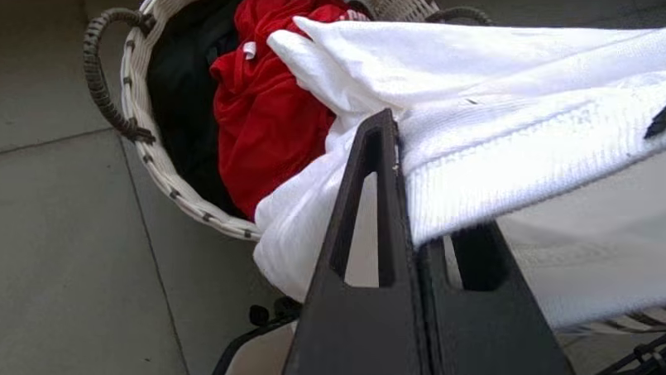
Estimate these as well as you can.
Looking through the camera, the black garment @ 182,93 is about 61.7 cm away.
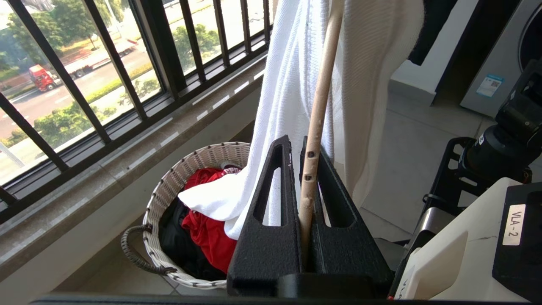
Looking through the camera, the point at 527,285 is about 17.6 cm away.
